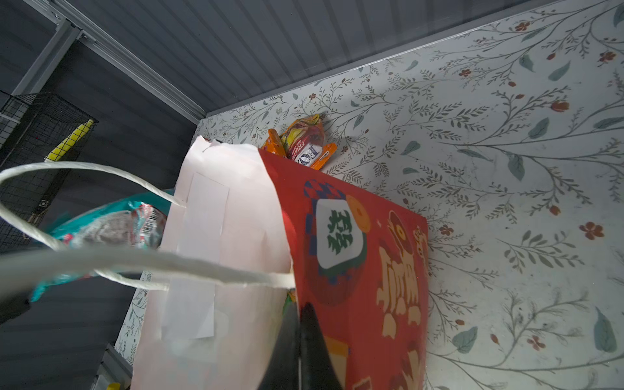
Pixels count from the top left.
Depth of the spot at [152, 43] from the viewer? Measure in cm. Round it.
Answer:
60 centimetres.
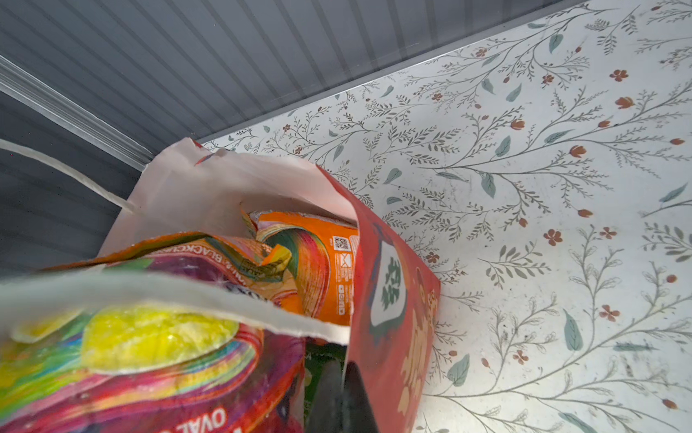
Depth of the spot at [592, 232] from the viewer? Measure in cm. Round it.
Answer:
29 centimetres.
